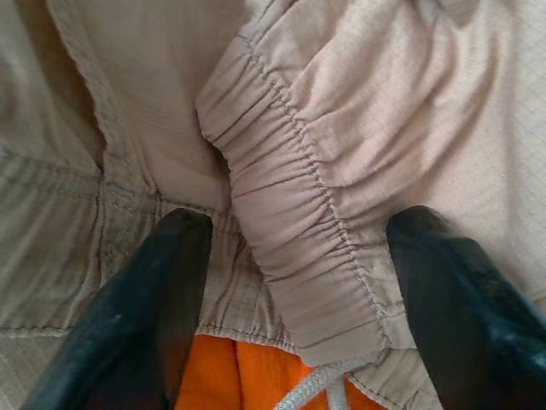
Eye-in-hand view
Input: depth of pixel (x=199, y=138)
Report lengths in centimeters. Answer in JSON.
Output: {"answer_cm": 9.6}
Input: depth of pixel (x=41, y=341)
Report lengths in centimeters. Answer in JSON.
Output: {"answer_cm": 7.7}
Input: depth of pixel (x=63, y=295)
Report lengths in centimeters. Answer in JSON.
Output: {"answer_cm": 7.6}
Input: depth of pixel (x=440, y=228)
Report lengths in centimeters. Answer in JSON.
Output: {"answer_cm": 8.1}
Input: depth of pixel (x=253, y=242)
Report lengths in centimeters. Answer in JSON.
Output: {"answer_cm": 10.0}
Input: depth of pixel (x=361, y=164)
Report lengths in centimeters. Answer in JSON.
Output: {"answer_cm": 9.0}
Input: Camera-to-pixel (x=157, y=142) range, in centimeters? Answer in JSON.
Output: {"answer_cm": 9.0}
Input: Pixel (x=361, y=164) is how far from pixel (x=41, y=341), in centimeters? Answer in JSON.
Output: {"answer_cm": 8.7}
